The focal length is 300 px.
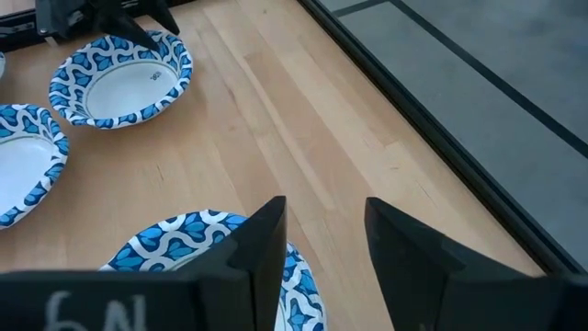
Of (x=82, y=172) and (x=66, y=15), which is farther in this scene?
(x=66, y=15)

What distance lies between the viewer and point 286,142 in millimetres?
401

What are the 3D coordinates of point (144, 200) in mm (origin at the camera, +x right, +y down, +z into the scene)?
(-180, 43, 355)

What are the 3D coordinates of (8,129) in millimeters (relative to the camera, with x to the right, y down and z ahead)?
(-369, -47, 379)

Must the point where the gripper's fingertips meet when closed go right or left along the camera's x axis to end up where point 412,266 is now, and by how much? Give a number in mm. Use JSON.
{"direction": "right", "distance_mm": 19}

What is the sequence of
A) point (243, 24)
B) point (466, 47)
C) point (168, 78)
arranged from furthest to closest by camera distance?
point (466, 47) → point (243, 24) → point (168, 78)

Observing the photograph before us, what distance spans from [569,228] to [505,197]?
1338mm

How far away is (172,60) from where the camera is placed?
0.442 m

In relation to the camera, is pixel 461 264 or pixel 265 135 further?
pixel 265 135

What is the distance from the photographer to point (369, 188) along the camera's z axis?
1.178ft

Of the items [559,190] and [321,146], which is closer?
[321,146]

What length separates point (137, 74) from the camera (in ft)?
1.465

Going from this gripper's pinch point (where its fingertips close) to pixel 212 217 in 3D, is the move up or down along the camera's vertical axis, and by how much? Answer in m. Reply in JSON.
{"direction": "down", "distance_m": 0.025}

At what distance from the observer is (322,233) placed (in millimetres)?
328

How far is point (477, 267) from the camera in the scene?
0.200ft

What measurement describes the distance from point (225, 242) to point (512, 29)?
8.883 feet

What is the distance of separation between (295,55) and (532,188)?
1.448 metres

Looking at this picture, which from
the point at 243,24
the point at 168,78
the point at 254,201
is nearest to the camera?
the point at 254,201

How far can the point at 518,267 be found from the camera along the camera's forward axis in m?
0.302

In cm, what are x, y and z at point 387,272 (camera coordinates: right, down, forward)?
(2.8, 3.2, 8.7)

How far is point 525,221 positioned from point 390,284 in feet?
1.047

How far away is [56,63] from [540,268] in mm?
708

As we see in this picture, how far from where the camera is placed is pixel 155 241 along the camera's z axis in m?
0.243

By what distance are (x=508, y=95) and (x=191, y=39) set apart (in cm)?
187.2

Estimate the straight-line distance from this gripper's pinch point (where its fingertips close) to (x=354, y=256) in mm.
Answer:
224

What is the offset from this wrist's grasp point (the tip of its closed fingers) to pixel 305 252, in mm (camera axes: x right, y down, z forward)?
(1, 74, 207)

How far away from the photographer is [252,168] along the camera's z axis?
38.0 centimetres
